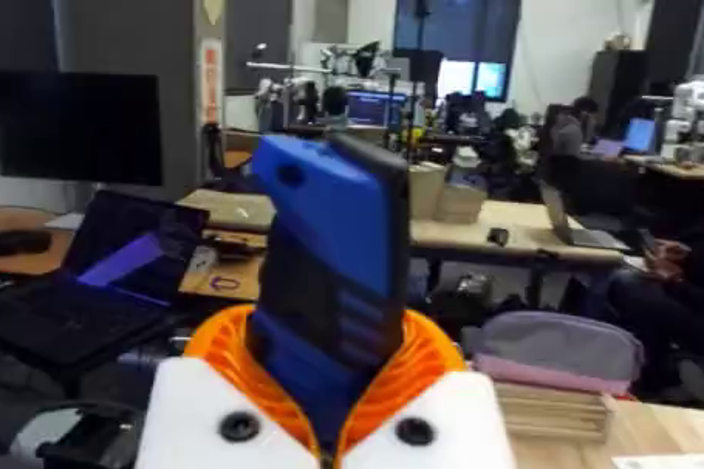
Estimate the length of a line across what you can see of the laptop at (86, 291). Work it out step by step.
Physical size ~ 41.0 cm
Endpoints: (4, 351), (198, 211)
Size in the image = sqrt((198 - 4)**2 + (351 - 211)**2) = 239 px
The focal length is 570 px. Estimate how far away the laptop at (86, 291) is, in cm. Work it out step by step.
Distance = focal length * physical size / size in the image = 570 * 41.0 / 239 = 97.8 cm
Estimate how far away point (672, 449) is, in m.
0.787
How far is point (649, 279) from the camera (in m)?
2.121
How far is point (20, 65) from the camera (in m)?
2.542
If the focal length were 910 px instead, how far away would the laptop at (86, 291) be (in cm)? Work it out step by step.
Distance = focal length * physical size / size in the image = 910 * 41.0 / 239 = 156.1 cm
